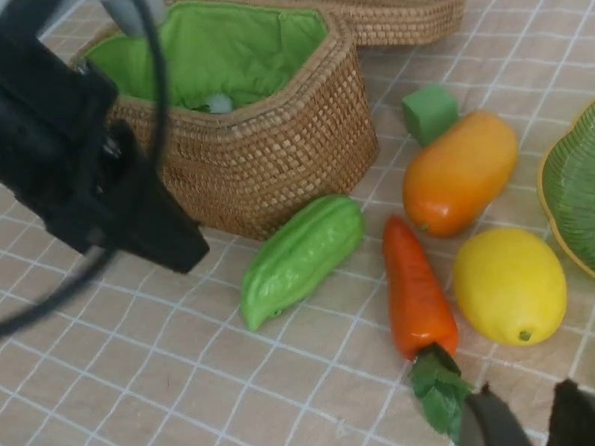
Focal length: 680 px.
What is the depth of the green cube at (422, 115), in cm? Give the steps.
Actual span ≈ 4.6 cm
Edges: (406, 128), (451, 95)
Span in the image = √((451 - 406)² + (128 - 95)²) = 56 px
Depth = focal length × actual span / span in the image = 680 × 4.6 / 56 = 55.9 cm
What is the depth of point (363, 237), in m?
0.542
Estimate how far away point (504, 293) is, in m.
0.402
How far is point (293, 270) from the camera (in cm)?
49.6
